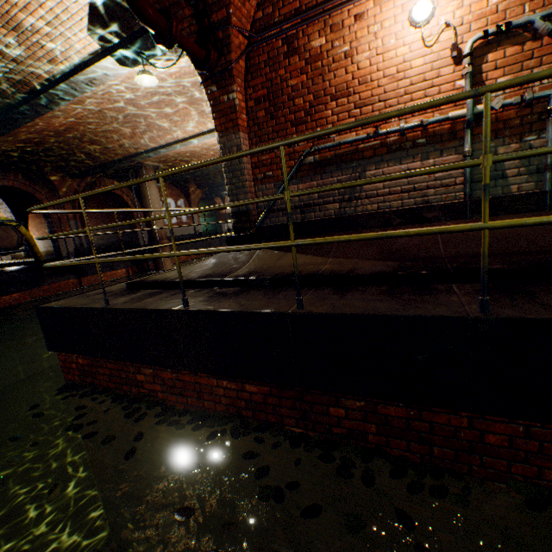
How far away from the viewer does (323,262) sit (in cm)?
350

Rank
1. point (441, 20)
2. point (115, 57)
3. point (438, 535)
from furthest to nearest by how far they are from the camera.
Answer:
point (115, 57) > point (441, 20) > point (438, 535)

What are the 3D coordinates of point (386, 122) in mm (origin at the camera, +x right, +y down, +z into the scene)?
(1470, -2042, 3660)

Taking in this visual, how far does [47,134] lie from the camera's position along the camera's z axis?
31.4 feet

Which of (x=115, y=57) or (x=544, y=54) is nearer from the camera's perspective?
(x=544, y=54)

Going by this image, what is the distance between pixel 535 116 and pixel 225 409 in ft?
15.3

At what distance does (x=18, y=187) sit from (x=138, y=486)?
51.9ft

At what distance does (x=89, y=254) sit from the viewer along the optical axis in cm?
1562

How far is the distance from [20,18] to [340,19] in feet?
17.7

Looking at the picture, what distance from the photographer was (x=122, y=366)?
3516 mm

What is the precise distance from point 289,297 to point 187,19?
4.24 metres

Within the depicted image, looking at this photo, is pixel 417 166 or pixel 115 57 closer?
pixel 417 166

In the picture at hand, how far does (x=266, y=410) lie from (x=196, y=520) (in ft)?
7.59

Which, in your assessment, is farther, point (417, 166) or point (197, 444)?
point (417, 166)

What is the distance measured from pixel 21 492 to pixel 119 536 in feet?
16.6

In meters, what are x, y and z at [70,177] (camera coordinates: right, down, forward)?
(-10.62, -5.10, 14.25)

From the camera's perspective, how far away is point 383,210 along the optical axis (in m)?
3.84

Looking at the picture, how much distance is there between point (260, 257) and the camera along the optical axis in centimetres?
420

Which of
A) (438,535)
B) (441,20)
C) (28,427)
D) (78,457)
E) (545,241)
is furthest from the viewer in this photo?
(28,427)

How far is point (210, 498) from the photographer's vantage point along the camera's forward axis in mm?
3381

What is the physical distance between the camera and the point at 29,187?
13734 mm

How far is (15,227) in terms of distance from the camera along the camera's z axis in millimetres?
10352

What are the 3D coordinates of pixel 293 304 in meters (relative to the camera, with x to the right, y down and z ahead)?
(0.16, 0.26, 2.45)
